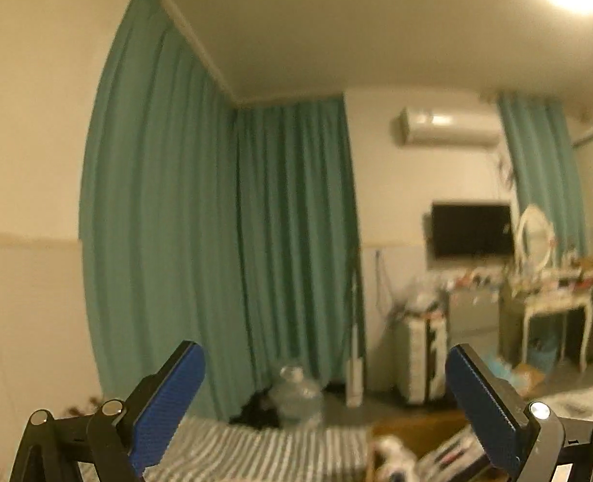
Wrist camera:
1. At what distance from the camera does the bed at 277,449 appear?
I'd estimate 501 mm.
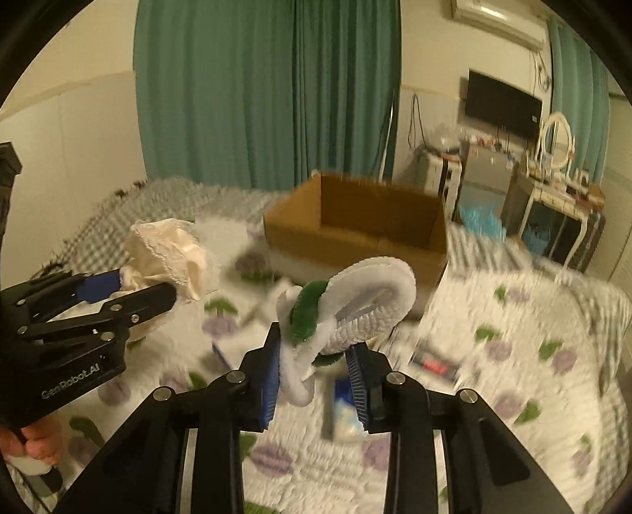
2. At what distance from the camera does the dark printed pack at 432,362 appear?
I'd estimate 199 mm.
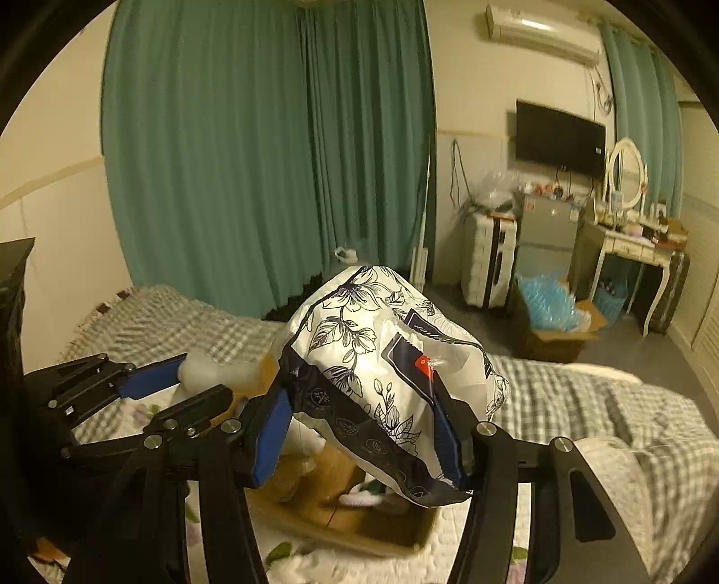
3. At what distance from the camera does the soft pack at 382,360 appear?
I'd estimate 107 mm.
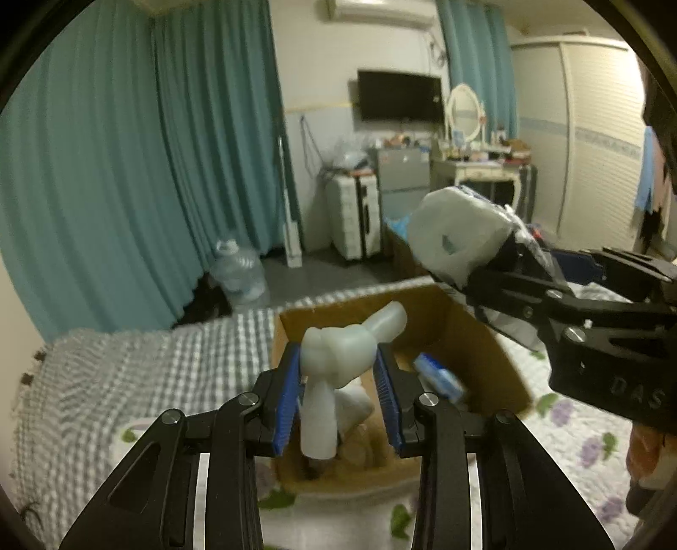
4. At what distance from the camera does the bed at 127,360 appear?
I'd estimate 362 mm.
